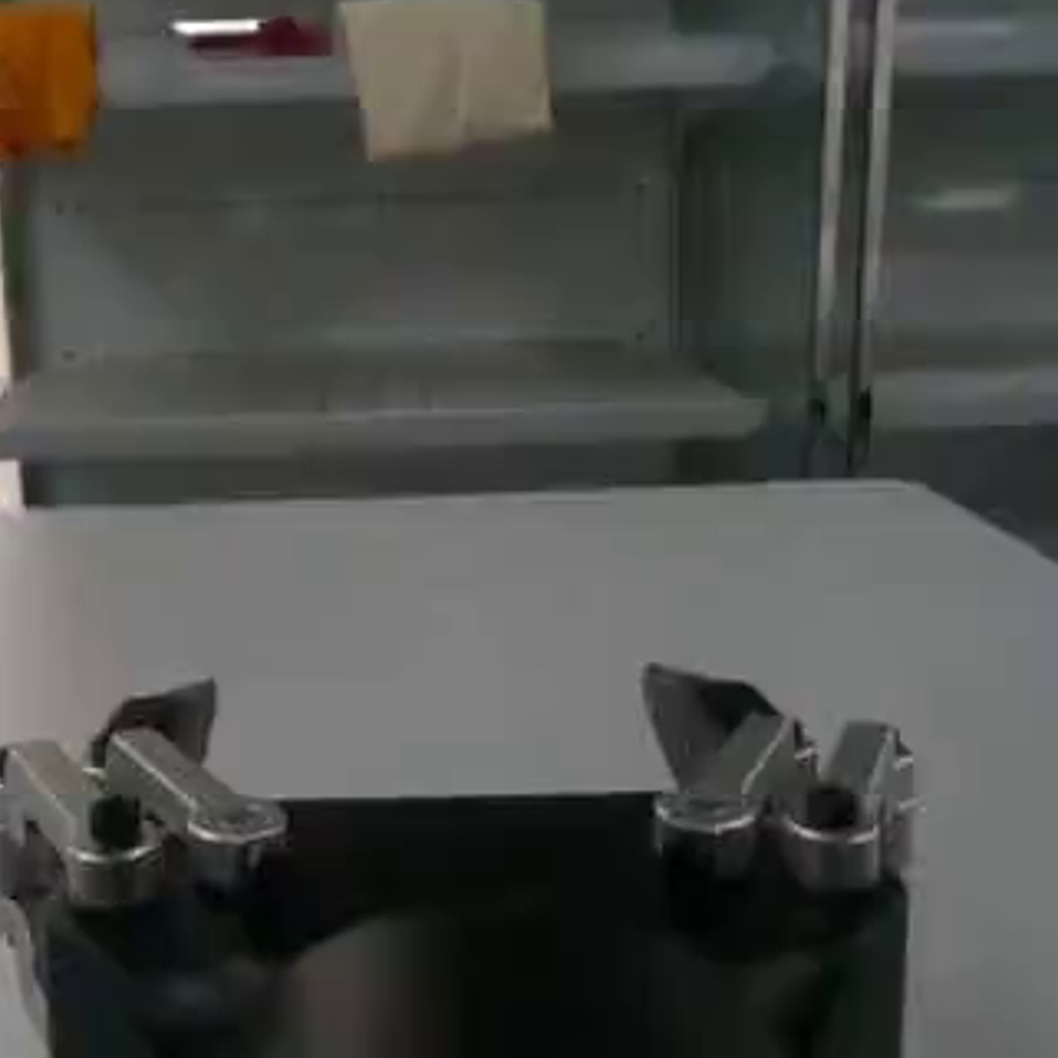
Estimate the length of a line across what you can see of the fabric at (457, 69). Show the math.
Physical span: about 18.6 cm
Endpoints: (357, 81), (544, 60)
Span in pixels = sqrt((544 - 357)^2 + (81 - 60)^2) = 188 px
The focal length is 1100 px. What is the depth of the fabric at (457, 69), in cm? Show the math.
Depth = focal length * physical span / span in pixels = 1100 * 18.6 / 188 = 108.8 cm
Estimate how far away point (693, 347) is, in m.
1.454
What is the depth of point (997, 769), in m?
0.322
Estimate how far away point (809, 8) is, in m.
1.019
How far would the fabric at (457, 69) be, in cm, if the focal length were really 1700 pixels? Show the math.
Depth = focal length * physical span / span in pixels = 1700 * 18.6 / 188 = 168.2 cm
